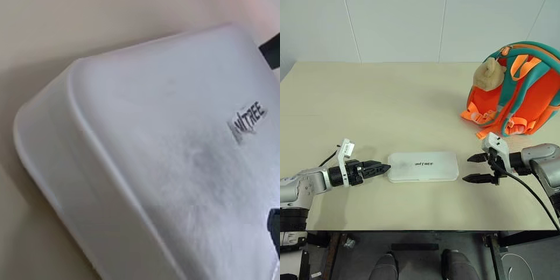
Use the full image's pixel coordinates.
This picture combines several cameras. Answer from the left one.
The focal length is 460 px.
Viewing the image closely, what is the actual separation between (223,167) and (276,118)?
0.085 meters

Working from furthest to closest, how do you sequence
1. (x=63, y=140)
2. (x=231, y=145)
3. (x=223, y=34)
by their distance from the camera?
(x=223, y=34)
(x=231, y=145)
(x=63, y=140)

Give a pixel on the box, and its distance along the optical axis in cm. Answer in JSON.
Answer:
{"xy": [176, 199], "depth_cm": 11.3}

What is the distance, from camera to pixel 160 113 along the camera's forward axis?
130 millimetres

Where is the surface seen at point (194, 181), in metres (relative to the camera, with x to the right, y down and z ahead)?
(0.014, 0.011, 0.125)

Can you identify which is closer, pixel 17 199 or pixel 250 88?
pixel 17 199

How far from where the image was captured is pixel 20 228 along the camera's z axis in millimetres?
113

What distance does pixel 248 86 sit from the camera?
0.210 m

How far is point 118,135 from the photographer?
0.354ft

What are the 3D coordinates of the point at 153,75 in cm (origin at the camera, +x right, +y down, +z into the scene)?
(0.4, -1.9, 14.1)

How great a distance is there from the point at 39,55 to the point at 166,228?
0.078 meters

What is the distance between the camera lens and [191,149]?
0.134m

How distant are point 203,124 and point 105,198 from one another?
5.6 cm

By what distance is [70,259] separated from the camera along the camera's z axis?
0.397ft

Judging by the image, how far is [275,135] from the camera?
0.204 meters

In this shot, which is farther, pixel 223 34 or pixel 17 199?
pixel 223 34

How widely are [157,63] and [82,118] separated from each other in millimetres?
50

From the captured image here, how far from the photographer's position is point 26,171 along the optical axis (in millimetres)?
124
